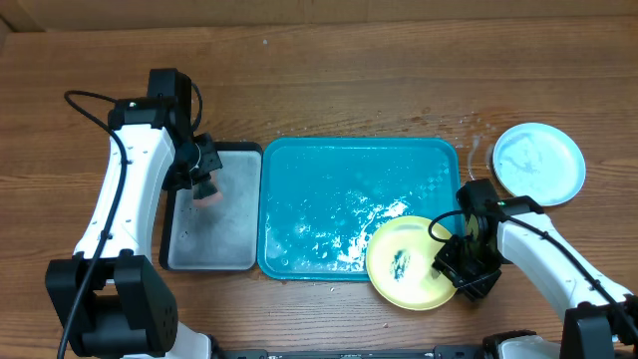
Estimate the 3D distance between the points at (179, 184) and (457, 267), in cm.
47.4
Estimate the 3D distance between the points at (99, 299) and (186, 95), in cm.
31.5
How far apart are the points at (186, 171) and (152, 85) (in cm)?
13.8
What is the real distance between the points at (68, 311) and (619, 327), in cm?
54.3
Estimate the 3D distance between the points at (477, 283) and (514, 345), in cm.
13.1
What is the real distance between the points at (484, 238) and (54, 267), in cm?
53.1
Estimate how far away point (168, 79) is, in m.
0.637
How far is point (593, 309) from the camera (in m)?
0.434
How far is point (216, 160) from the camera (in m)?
0.732
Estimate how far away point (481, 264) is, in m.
0.715
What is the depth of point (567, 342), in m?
0.447
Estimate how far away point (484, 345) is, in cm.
72.9
